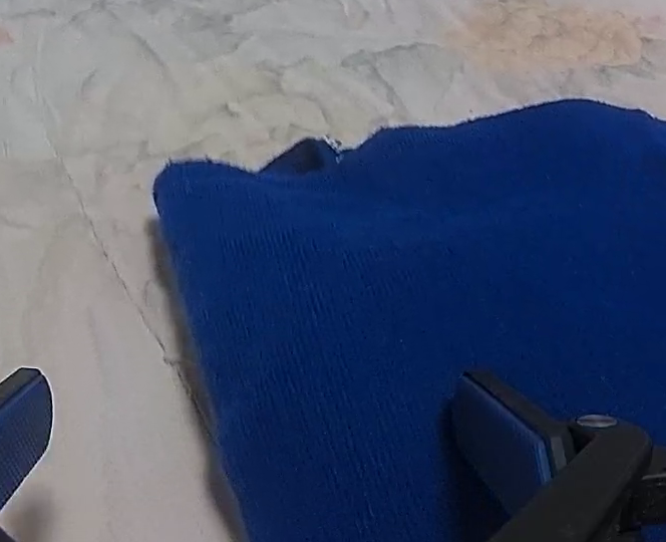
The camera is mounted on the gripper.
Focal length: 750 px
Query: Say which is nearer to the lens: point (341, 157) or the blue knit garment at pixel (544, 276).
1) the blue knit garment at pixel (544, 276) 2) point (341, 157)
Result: 1
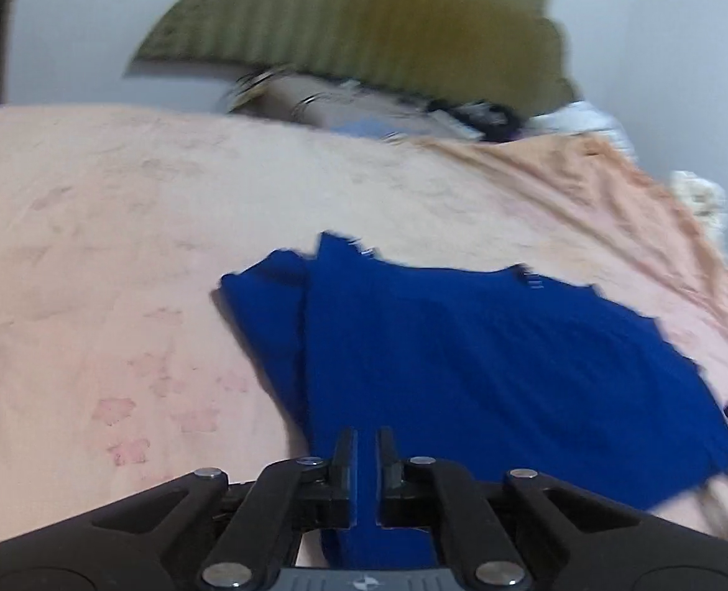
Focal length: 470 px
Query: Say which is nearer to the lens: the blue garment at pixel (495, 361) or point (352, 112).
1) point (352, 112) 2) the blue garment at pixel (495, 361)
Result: 2
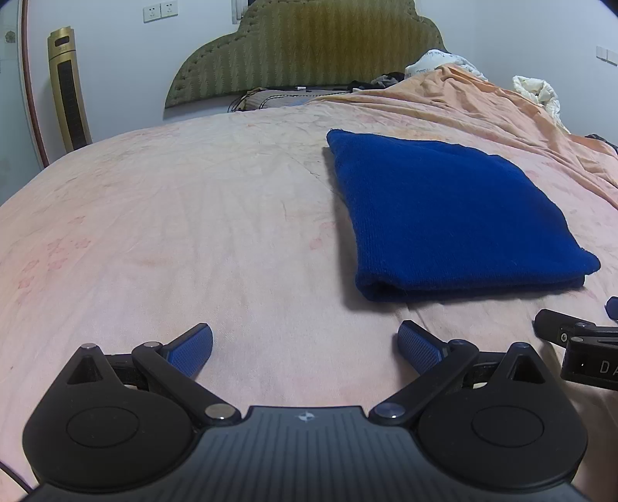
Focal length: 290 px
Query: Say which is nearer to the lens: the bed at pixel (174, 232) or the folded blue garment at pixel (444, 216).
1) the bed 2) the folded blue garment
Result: 2
